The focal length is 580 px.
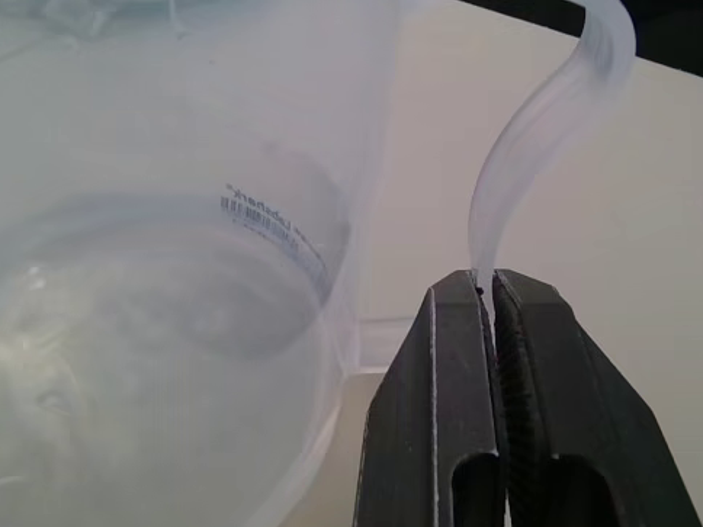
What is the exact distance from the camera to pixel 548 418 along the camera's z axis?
60 millimetres

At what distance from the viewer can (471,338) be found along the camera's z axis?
7.2cm

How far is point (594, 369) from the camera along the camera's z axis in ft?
0.213

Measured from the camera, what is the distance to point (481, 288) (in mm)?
92

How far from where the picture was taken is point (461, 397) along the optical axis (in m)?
0.064

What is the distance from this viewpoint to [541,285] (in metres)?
0.080

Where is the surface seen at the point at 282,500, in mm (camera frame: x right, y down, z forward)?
(-14, 48, 118)

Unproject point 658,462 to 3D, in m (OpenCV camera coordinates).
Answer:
(0.032, 0.021, 0.058)

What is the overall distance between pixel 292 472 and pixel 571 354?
7.2cm

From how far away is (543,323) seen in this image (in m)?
0.071

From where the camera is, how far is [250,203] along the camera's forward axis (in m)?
0.153

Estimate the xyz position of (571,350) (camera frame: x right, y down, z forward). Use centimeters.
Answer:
(2.7, 1.0, 6.7)

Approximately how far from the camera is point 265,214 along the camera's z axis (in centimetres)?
15.1

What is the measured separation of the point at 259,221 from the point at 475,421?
10.0 cm
